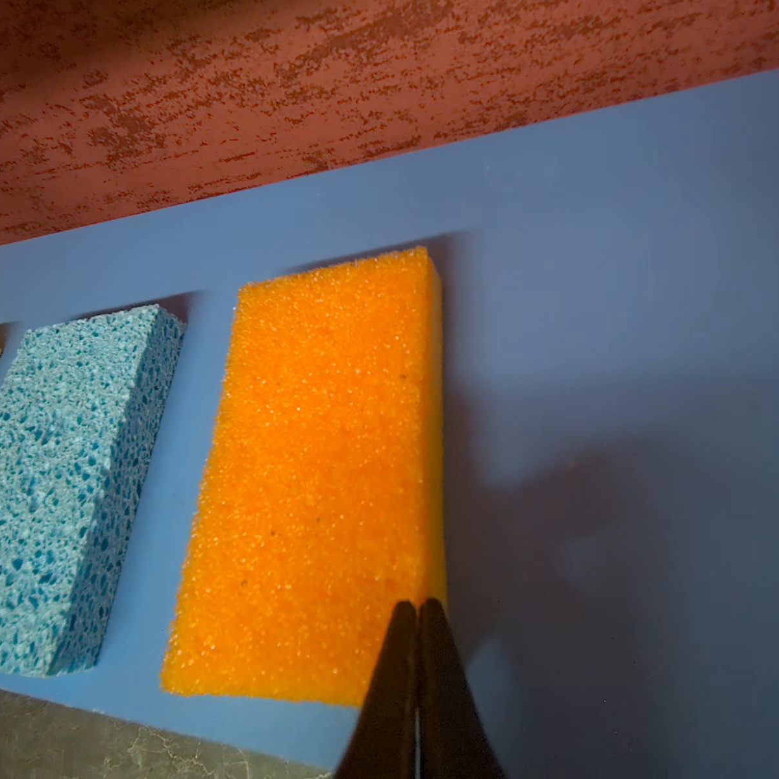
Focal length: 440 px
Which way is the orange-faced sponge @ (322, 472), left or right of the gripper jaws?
Left
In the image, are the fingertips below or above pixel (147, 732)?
Above
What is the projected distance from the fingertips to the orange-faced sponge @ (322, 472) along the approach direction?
0.030 metres
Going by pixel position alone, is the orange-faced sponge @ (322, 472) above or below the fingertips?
Above
